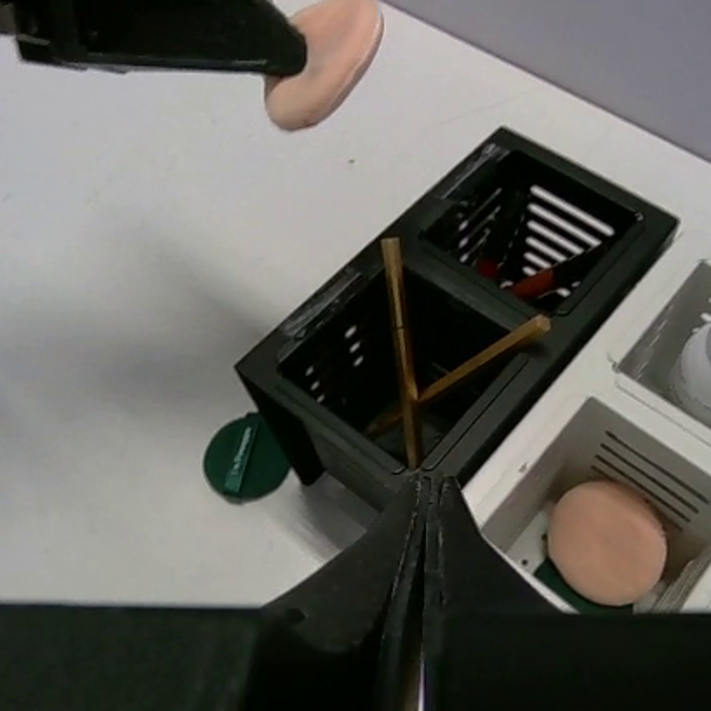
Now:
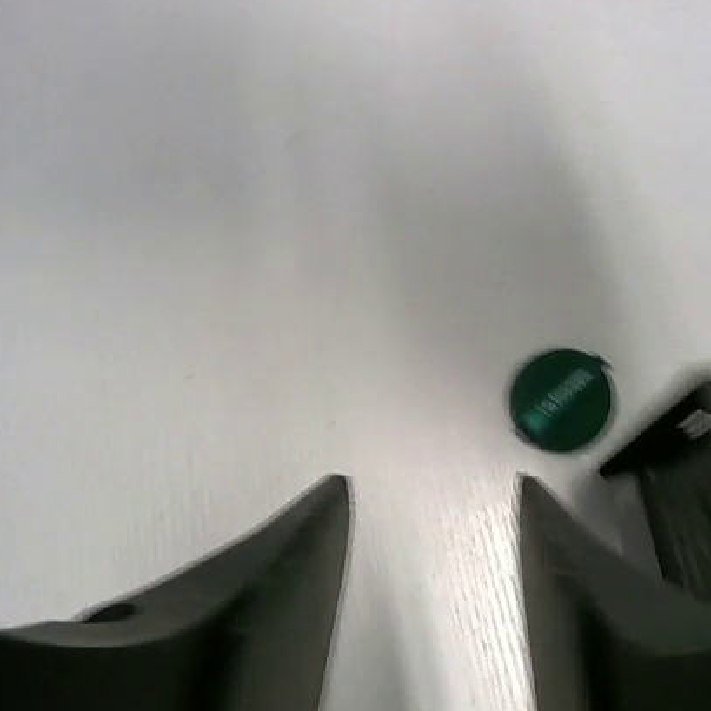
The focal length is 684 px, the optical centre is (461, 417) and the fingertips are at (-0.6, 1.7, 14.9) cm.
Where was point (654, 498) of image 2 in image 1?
[332, 469]
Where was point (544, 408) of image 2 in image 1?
[233, 470]
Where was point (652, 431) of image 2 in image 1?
[277, 431]
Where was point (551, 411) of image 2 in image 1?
[237, 468]
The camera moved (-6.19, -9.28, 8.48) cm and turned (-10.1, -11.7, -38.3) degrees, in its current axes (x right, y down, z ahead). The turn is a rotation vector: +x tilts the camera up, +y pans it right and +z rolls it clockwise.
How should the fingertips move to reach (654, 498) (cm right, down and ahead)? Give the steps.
In image 1: (332, 469)
Lens distortion: small
With the camera's turn undone = (332, 469) rotated by (10.1, 11.7, 38.3) degrees = (497, 311)
Shift in y = 311 − 498 = -187 px
Pixels from centre = 311 − 417 = -106 px
Depth = (focal length × move down − pixels from centre × move ahead) / shift = (684 × (-9.28) − (-106) × 8.48) / (-187) = (-6347.52 − (-898.88)) / (-187) = -5448.64 / (-187) = 29.1 cm
Right of the camera = (x − centre x) × depth / focal length = (654 − 461) × 29.1 / 684 = 8.2 cm
Down from the camera = (y − centre y) × depth / focal length = (498 − 417) × 29.1 / 684 = 3.4 cm
From the fingertips = (right, down, depth) − fingertips = (8.2, 3.4, 29.1) − (-0.6, 1.7, 14.9) = (8.8, 1.7, 14.2) cm
Would closing now pinch that exact spot? no
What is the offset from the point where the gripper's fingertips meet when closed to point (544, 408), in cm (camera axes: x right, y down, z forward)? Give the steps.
In image 1: (233, 470)
Lens distortion: small
With the camera's turn undone = (233, 470) rotated by (10.1, 11.7, 38.3) degrees = (422, 253)
Shift in y = 253 − 408 = -155 px
Pixels from centre = 253 − 417 = -164 px
Depth = (focal length × move down − pixels from centre × move ahead) / shift = (684 × (-9.28) − (-164) × 8.48) / (-155) = (-6347.52 − (-1390.72)) / (-155) = -4956.8 / (-155) = 32.0 cm
Right of the camera = (x − centre x) × depth / focal length = (544 − 461) × 32.0 / 684 = 3.9 cm
Down from the camera = (y − centre y) × depth / focal length = (408 − 417) × 32.0 / 684 = -0.4 cm
From the fingertips = (right, down, depth) − fingertips = (3.9, -0.4, 32.0) − (-0.6, 1.7, 14.9) = (4.5, -2.1, 17.1) cm
Would closing now pinch that exact spot? no
